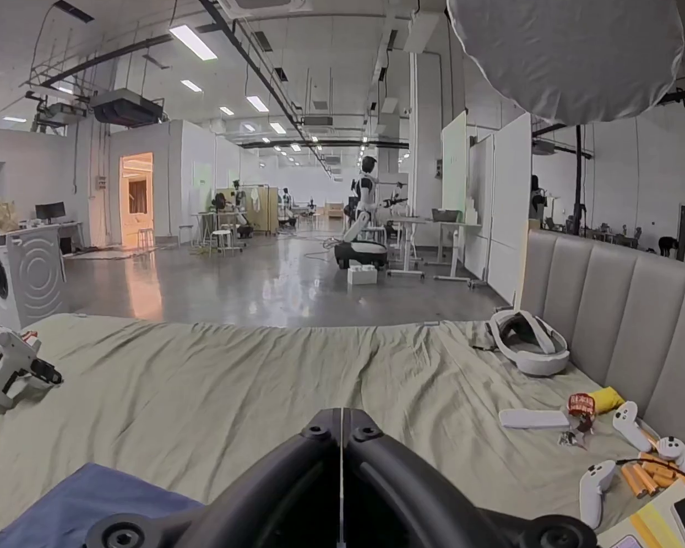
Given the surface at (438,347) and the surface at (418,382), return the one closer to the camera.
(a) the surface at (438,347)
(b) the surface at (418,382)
b
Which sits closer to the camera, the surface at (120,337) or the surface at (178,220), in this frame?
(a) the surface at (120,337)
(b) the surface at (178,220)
a
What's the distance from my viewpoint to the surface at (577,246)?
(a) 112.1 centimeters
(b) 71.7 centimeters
b
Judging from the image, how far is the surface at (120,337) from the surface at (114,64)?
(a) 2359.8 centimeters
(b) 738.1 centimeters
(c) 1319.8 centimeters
b
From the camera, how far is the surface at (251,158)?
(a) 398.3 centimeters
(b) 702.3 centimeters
b
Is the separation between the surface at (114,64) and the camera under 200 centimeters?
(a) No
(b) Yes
a
